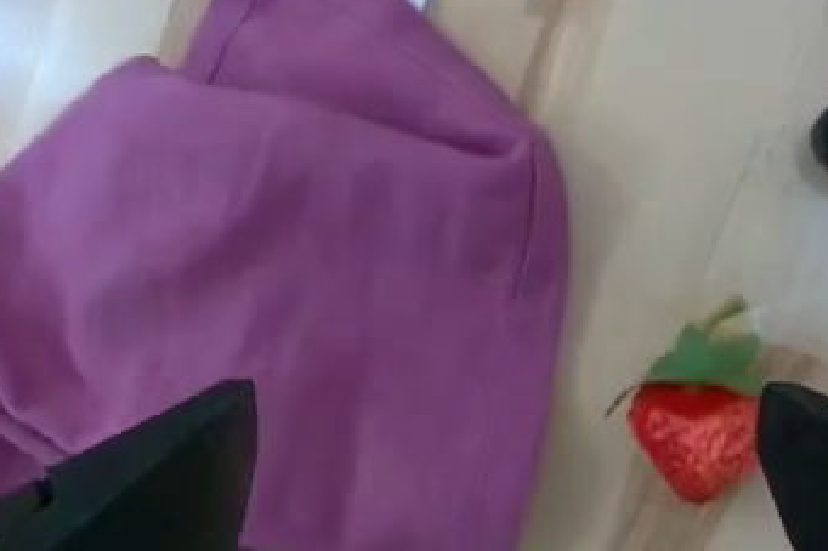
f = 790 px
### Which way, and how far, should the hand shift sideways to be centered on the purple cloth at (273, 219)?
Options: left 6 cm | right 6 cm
left 6 cm

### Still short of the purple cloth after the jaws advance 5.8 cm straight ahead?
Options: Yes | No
Yes

